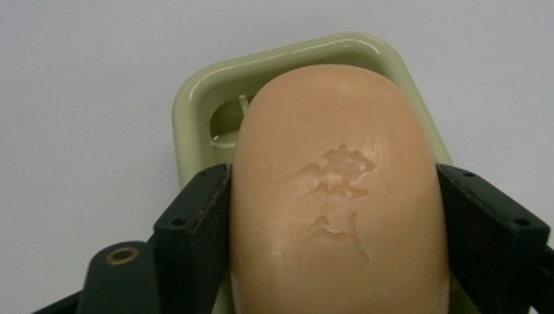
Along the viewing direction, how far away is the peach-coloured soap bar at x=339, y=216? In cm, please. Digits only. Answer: 7.2
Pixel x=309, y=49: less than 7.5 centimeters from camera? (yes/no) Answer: No.
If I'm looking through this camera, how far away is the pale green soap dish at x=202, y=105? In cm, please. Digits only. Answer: 12.3
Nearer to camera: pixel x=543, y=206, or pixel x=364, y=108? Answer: pixel x=364, y=108
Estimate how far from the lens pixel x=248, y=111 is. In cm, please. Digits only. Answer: 9.3
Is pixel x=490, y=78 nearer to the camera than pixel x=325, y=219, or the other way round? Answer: pixel x=325, y=219
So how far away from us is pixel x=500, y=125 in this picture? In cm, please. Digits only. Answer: 13.9
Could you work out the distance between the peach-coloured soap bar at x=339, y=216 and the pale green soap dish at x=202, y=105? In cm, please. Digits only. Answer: 7.2
